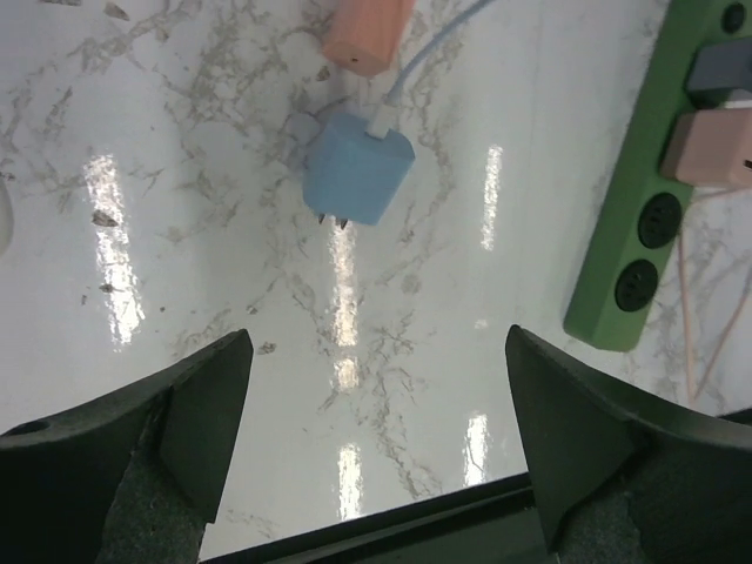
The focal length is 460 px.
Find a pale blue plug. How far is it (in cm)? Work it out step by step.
Location: (356, 175)
Opposite edges: (313, 151), (395, 192)
Apparent size = sqrt((395 - 313)^2 + (192 - 151)^2) = 92 px
Real size ≈ 4.3 cm
Distance = focal length * real size / apparent size = 460 * 4.3 / 92 = 21.5 cm
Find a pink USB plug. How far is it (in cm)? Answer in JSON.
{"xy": [361, 44], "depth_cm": 19.4}
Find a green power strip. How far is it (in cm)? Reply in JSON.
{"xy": [606, 316], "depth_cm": 30.8}
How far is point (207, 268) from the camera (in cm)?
23.8
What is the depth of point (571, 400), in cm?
9.7
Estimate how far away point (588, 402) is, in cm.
8.9
